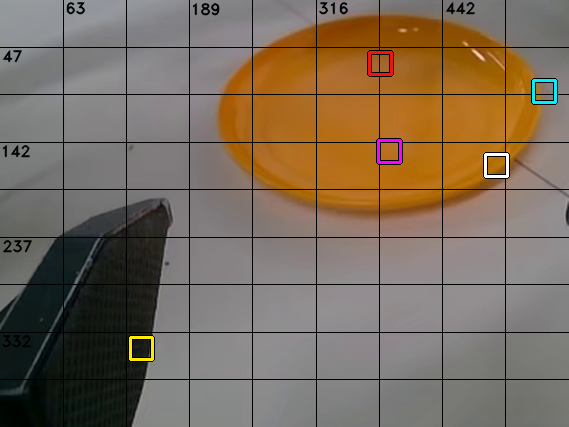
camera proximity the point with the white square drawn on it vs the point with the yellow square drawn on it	point with the yellow square drawn on it
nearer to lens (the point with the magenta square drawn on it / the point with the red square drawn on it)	point with the magenta square drawn on it
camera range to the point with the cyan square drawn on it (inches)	15
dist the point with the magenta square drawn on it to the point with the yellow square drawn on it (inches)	11
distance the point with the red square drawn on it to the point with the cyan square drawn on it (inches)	4
